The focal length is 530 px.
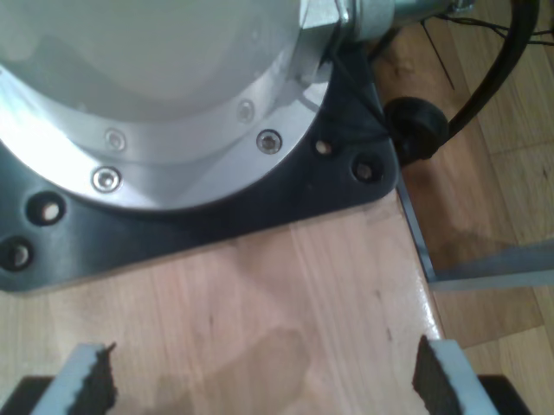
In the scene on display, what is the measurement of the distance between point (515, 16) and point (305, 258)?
0.138 m

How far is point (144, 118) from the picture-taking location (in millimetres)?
102

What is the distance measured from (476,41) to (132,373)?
1.069 metres

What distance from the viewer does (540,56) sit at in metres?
1.046

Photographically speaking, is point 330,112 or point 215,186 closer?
point 215,186

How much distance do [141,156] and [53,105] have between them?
27 millimetres

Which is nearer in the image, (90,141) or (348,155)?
(90,141)

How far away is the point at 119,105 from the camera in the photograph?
3.75 inches

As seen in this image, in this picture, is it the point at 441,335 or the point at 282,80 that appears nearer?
the point at 282,80

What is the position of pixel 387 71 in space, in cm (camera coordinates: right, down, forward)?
(21.3, -27.4, 103.5)

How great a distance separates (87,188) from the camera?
16.4 centimetres

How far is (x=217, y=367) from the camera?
0.182 m

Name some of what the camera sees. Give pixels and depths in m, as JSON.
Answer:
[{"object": "wooden counter", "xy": [286, 293], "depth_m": 0.189}]

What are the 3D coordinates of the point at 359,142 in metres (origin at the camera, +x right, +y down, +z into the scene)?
(0.030, -0.026, 0.196)

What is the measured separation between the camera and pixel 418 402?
189mm

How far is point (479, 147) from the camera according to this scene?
1.001 meters

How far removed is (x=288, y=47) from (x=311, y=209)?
9.3 cm

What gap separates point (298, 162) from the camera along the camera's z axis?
17.5 centimetres
